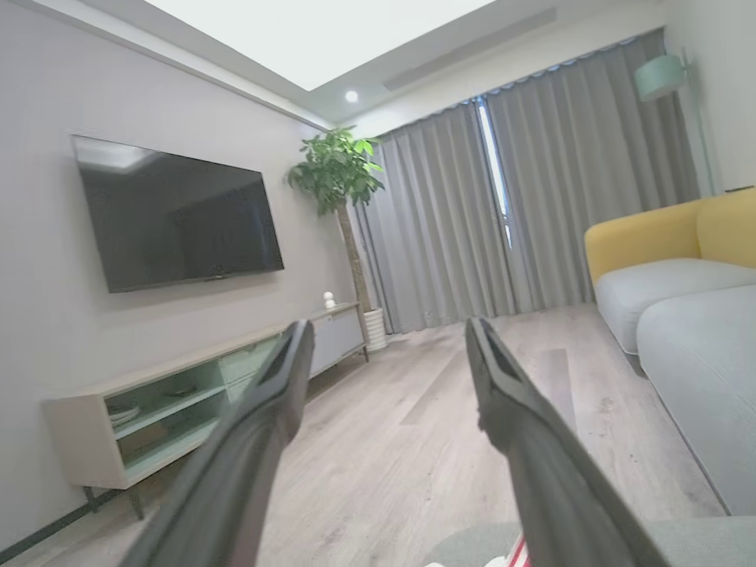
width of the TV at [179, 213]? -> 2.4 ft
